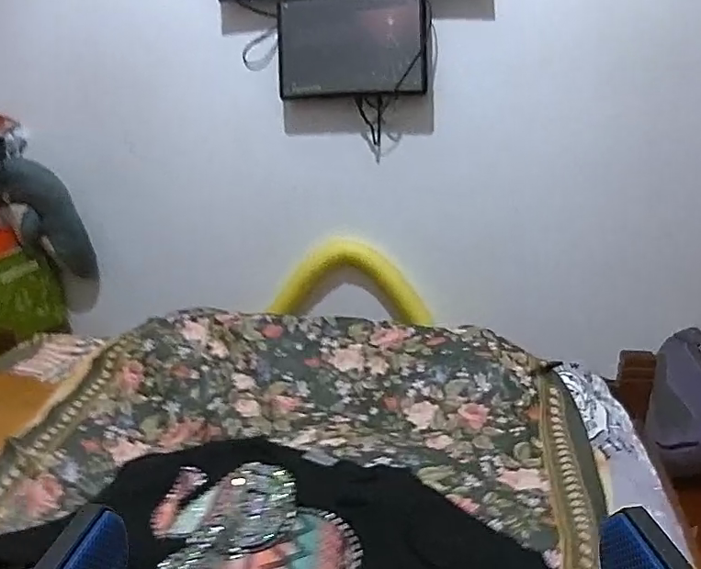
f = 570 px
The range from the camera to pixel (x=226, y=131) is 1.57 metres.
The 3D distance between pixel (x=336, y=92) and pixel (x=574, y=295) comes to 0.86 metres.
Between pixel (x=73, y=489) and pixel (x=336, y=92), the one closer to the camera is pixel (x=73, y=489).
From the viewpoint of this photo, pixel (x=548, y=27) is 1.33 metres away.
